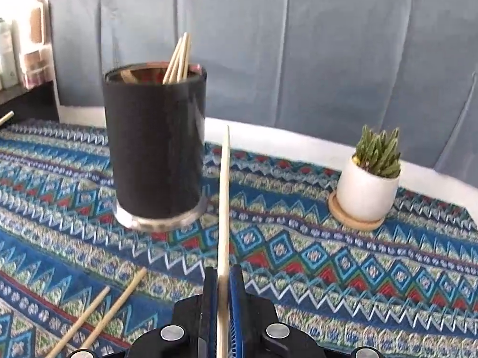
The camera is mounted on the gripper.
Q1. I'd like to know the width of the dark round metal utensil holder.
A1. 9.8 cm.

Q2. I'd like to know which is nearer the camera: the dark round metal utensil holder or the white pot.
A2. The dark round metal utensil holder.

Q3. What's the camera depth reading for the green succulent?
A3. 30.5 cm.

